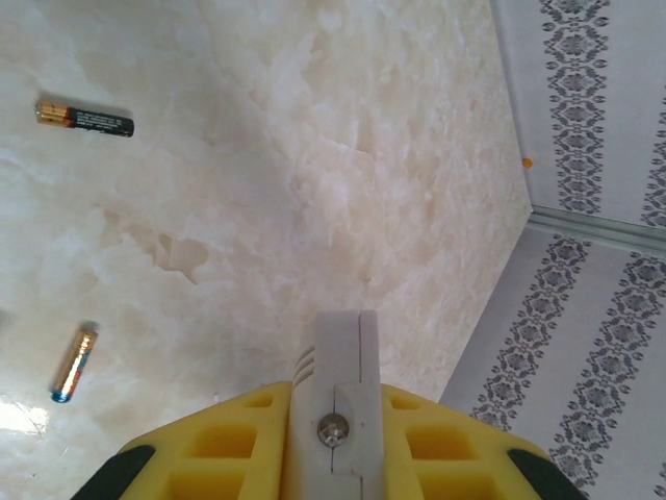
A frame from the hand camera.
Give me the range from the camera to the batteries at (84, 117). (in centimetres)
20.1
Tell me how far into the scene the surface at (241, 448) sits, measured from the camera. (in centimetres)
7.2
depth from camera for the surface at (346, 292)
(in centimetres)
41.9
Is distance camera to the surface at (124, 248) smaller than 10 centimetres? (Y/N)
N.
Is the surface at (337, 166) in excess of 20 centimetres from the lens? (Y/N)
Y.
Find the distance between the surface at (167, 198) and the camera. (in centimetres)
25.2
